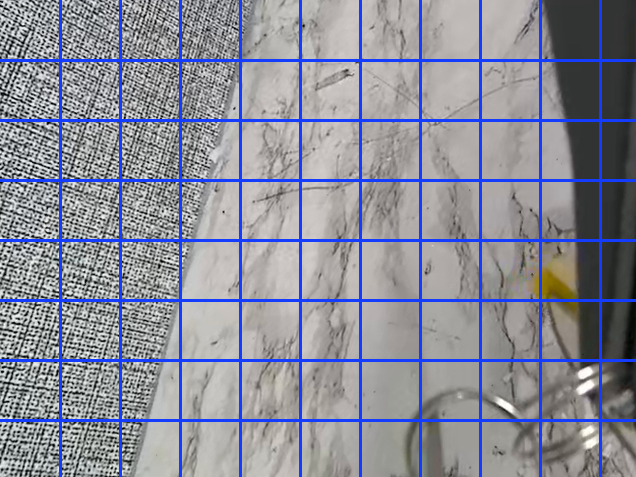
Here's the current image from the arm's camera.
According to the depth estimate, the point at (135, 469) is 652mm from the camera.
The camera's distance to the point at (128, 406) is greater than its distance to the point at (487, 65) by 208mm.
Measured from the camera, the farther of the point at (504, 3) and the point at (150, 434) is the point at (150, 434).
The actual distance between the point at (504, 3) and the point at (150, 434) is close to 442mm.
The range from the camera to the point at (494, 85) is 431mm.
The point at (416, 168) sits 464mm from the camera.
